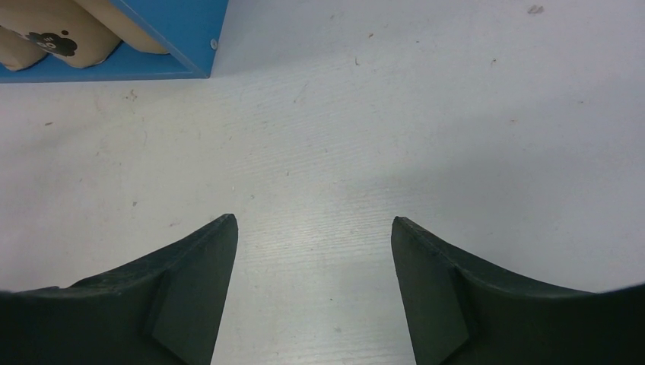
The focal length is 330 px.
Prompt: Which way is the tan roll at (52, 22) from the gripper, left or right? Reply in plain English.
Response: Pretty sure it's left.

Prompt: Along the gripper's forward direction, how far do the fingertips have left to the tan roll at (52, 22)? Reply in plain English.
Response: Roughly 24.3cm.

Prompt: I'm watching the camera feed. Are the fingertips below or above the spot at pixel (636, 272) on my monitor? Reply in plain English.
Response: In the picture, the fingertips are above the spot at pixel (636, 272).

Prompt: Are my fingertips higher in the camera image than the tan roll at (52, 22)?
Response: No.

